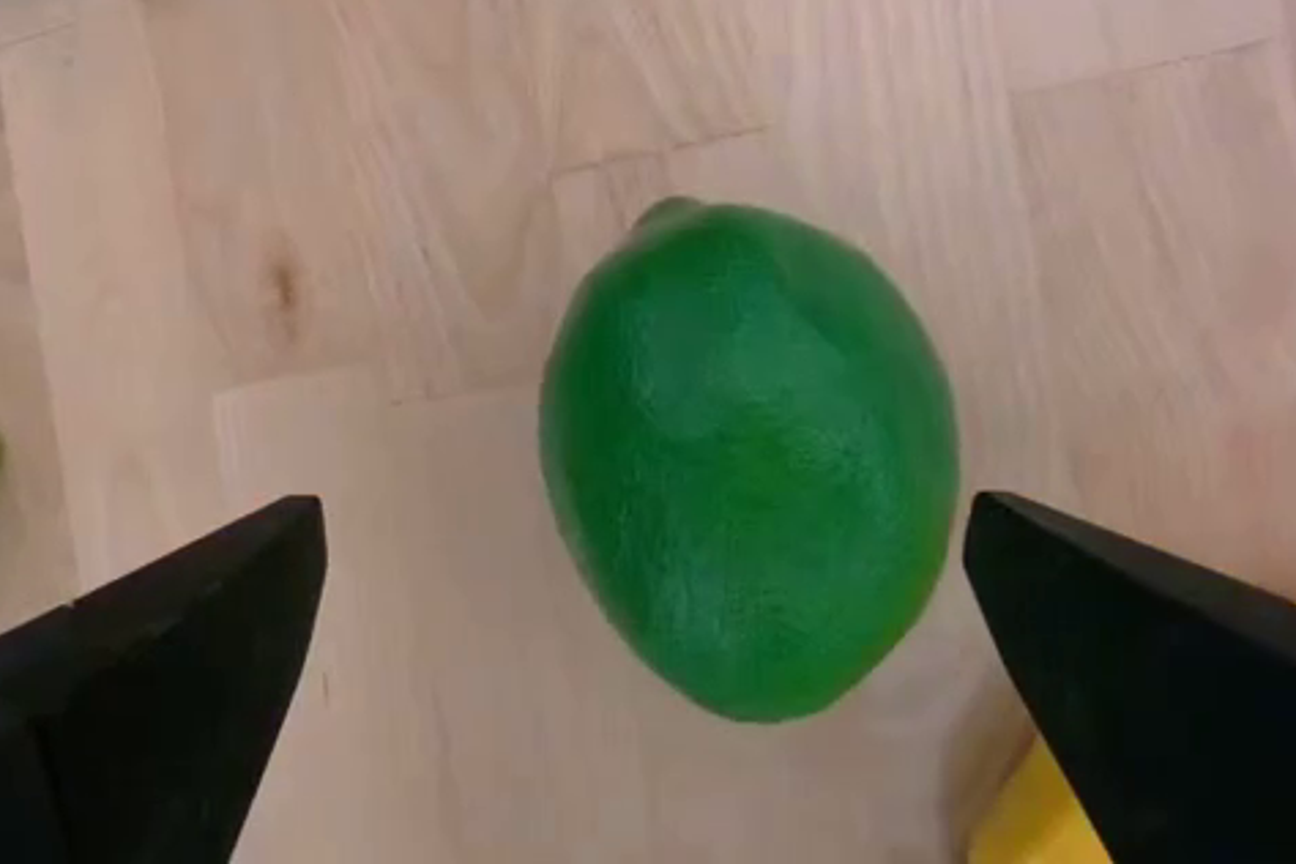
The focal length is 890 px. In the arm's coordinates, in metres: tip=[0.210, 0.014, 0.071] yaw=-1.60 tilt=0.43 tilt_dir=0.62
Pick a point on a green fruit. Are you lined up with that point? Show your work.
Green fruit: pixel (747, 386)
Going straight down, the gripper lands at: (663, 506)
Error right in the picture ≈ 0.012 m
Error up in the picture ≈ 0.016 m
Picture right, in the arm's axes = (cos(yaw), sin(yaw)) = (cos(-1.60), sin(-1.60)) = (-0.029, -1.000)
Picture up, in the arm's axes = (-sin(yaw), cos(yaw)) = (1.000, -0.029)
Move = error right × picture right + error up × picture up = 0.012 × (-0.029, -1.000) + 0.016 × (1.000, -0.029) = (0.016, -0.012) m
New position = tip + move = (0.210, 0.014) + (0.016, -0.012) = (0.226, 0.002) m
Length of the move = √(0.016² + (-0.012)²) = 0.02000 m
Lined up (within 0.02 m)? 0.02000 ≥ 0.02, so no
